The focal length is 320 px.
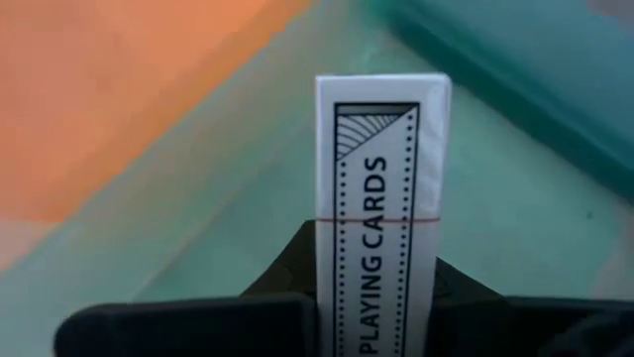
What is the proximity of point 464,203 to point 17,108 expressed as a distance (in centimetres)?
25.1

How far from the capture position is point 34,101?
7.10 inches

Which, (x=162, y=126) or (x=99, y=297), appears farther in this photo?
(x=162, y=126)

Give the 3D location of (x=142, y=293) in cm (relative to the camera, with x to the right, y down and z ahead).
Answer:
(-8.4, 5.4, 15.1)

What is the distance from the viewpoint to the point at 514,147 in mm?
179

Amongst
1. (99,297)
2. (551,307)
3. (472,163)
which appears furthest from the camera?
(472,163)

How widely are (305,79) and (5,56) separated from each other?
178 millimetres

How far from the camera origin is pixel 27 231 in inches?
6.25

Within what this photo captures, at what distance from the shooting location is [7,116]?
177mm

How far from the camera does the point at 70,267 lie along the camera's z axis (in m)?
0.154

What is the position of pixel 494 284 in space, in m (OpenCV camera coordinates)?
(0.086, 0.051, 0.155)

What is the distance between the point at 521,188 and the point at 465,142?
0.038 metres

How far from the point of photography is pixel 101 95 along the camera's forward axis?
183 mm

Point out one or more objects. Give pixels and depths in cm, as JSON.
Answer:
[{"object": "white card pack", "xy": [381, 198], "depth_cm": 5.2}]

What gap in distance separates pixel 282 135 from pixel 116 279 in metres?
0.109

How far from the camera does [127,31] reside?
197 mm

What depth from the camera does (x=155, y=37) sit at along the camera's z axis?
0.646ft

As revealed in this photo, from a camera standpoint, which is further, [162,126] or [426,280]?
[162,126]
